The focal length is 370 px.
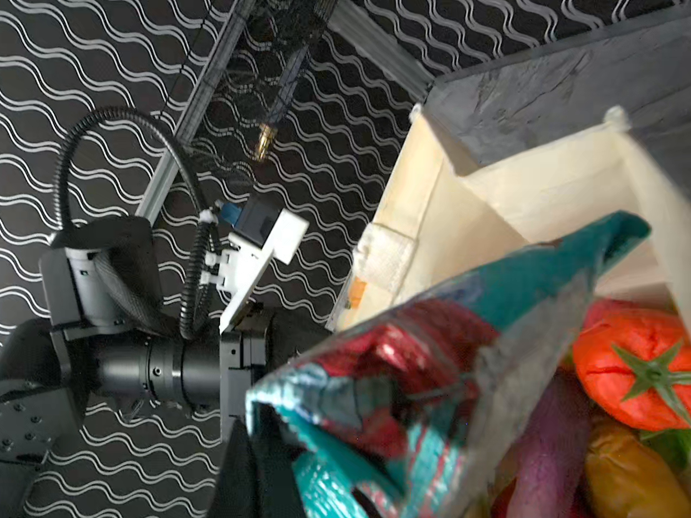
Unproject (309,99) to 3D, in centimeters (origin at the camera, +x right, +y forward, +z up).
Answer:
(-7.3, 70.4, 28.9)

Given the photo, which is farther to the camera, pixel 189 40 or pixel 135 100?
pixel 189 40

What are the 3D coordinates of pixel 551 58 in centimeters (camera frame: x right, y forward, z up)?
(28.3, 59.9, 27.1)

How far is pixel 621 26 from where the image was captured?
556mm

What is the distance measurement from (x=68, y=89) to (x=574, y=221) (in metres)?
0.607

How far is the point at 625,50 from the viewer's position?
528mm

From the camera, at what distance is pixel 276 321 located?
9.91 inches

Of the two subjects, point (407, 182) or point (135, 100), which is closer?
point (407, 182)

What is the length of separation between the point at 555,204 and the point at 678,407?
162 millimetres

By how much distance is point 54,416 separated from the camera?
211 mm

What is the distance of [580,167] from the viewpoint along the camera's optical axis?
0.684 ft

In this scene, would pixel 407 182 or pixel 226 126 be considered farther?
pixel 226 126

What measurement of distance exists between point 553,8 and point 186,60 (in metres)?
0.539

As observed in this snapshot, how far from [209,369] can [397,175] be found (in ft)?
0.578

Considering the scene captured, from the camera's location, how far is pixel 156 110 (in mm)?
538

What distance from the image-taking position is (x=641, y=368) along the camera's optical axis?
310 mm

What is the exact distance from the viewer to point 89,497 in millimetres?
579

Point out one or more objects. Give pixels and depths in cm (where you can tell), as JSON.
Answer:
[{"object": "teal candy packet", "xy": [432, 362]}, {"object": "tomato", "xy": [646, 373], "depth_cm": 30.9}]
